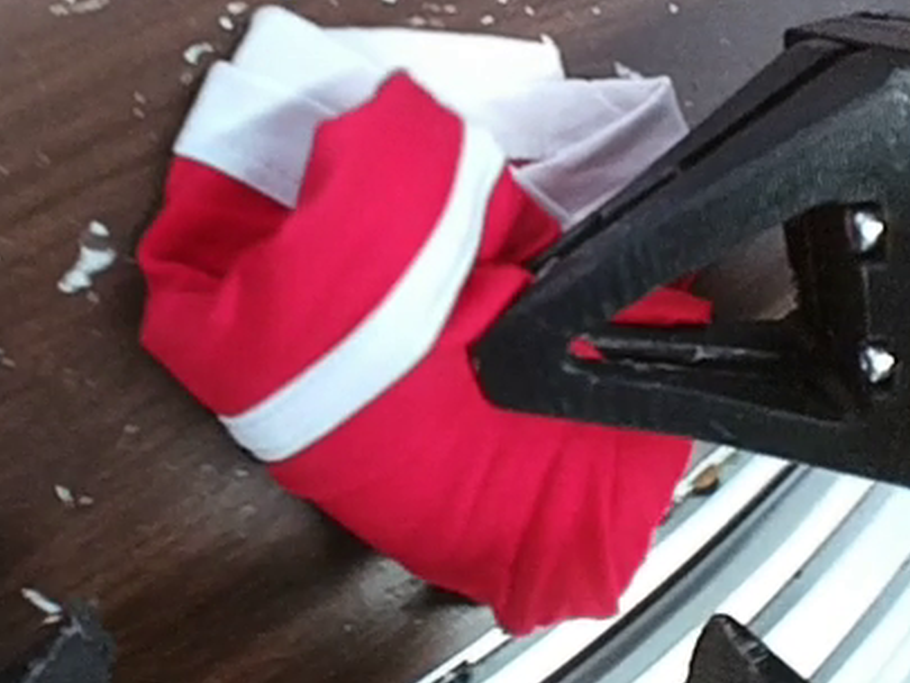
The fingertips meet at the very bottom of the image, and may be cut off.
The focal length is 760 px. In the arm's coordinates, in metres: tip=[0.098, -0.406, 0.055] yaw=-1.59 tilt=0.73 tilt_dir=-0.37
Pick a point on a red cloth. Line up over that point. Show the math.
Red cloth: pixel (531, 515)
Going straight down, the gripper lands at: (330, 604)
Offset right in the picture ≈ 0.027 m
Offset up in the picture ≈ 0.020 m
Picture right, in the arm's axes = (cos(yaw), sin(yaw)) = (cos(-1.59), sin(-1.59)) = (-0.019, -1.000)
Picture up, in the arm's axes = (-sin(yaw), cos(yaw)) = (1.000, -0.019)
Move = offset right × picture right + offset up × picture up = 0.027 × (-0.019, -1.000) + 0.020 × (1.000, -0.019) = (0.019, -0.027) m
New position = tip + move = (0.098, -0.406) + (0.019, -0.027) = (0.117, -0.433) m
Length of the move = √(0.019² + (-0.027)²) = 0.033 m
Lined up already (within 0.02 m)? 0.033 ≥ 0.02, so no
